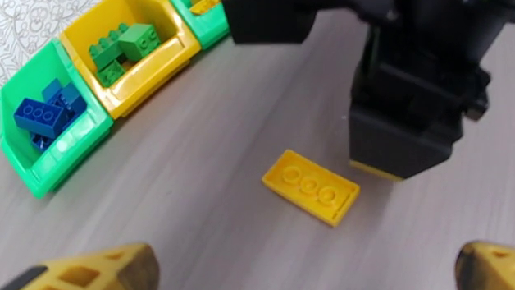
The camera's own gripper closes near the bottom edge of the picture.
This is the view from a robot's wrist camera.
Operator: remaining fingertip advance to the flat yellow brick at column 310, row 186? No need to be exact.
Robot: 13cm
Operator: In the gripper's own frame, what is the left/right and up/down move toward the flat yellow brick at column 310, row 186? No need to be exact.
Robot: right 1cm, down 8cm
